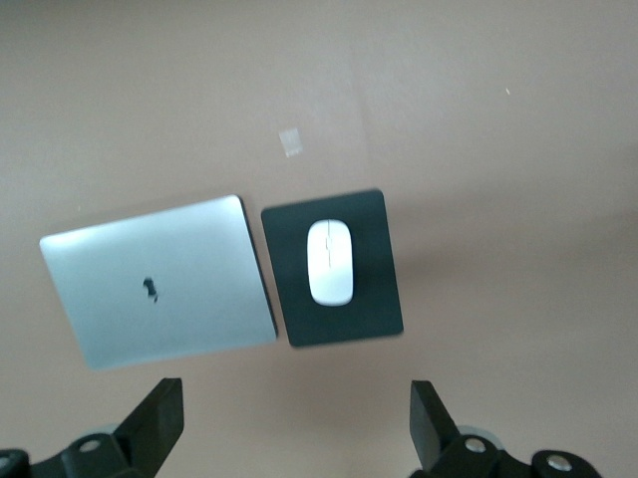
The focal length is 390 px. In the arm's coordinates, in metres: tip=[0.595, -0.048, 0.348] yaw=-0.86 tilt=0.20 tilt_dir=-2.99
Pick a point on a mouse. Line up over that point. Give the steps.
Mouse: at (330, 262)
Going straight down, the gripper lands at: (343, 220)
Error right in the image ≈ -0.016 m
Error up in the image ≈ -0.052 m
Image right, in the arm's axes = (cos(yaw), sin(yaw)) = (cos(-0.86), sin(-0.86)) = (0.652, -0.758)
Image up, in the arm's axes = (-sin(yaw), cos(yaw)) = (0.758, 0.652)
Move = error right * image right + error up * image up = -0.016 * (0.652, -0.758) + (-0.052) * (0.758, 0.652) = (-0.050, -0.022) m
Target = tip + move = (0.595, -0.048) + (-0.050, -0.022) = (0.545, -0.070) m
Length of the move = sqrt((-0.050)^2 + (-0.022)^2) = 0.055 m
Lined up before the move (within 0.02 m)? 0.055 >= 0.02, so no
